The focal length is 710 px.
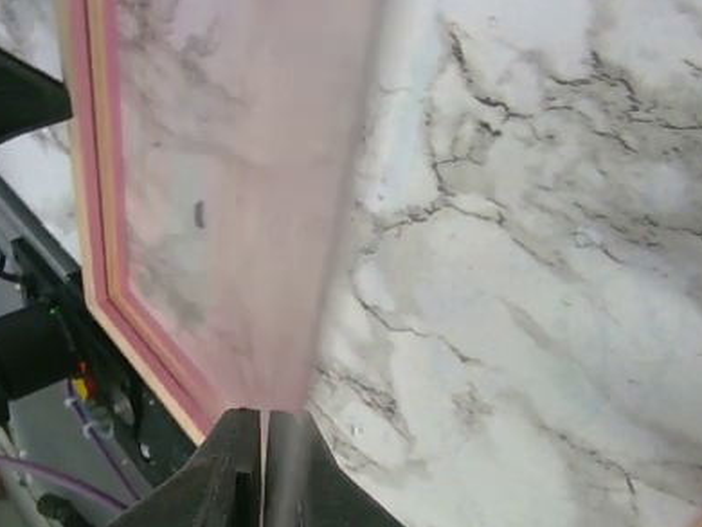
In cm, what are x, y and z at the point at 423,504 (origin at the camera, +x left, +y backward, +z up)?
(-2.8, -26.3, -9.1)

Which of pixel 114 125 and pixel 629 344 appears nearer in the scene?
pixel 629 344

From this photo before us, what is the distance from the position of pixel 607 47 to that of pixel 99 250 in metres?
0.311

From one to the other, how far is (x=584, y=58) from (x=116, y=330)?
32.0 cm

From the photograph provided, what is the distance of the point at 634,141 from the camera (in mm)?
162

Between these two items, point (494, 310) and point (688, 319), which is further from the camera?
point (494, 310)

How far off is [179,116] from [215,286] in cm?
7.9

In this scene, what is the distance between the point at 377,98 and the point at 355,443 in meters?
0.141

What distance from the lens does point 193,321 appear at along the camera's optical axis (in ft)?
1.195

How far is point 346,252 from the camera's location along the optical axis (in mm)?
250

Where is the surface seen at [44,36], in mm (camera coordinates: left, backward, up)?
(169, -389, 125)

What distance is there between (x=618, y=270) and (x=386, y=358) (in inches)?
3.92

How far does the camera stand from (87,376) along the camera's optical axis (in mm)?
522

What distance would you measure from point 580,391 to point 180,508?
0.444 feet

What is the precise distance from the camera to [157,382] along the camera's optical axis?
0.383 meters

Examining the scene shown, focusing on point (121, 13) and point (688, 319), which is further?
point (121, 13)

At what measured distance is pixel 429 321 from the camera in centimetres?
22.9

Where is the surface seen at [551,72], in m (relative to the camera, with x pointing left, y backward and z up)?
(-0.046, -0.171, 0.044)

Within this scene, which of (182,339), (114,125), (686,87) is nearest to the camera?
(686,87)

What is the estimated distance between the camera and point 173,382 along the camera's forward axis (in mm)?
380

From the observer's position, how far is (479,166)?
0.641ft

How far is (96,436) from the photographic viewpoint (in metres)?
0.586

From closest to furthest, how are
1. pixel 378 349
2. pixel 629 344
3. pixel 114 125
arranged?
pixel 629 344, pixel 378 349, pixel 114 125
